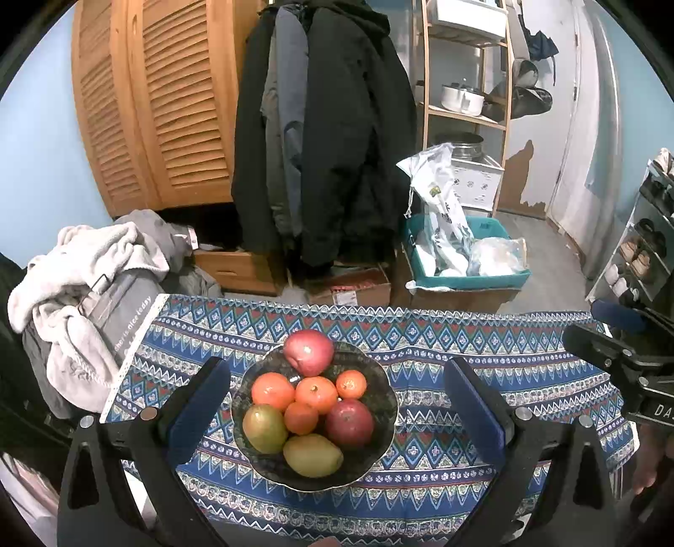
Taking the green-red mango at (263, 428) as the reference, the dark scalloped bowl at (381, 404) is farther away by 5.6 centimetres.
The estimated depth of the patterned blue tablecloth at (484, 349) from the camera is 42.4 centimetres.
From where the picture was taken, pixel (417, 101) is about 78.5 centimetres away.
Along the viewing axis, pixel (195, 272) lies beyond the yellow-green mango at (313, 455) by 62.7 centimetres.
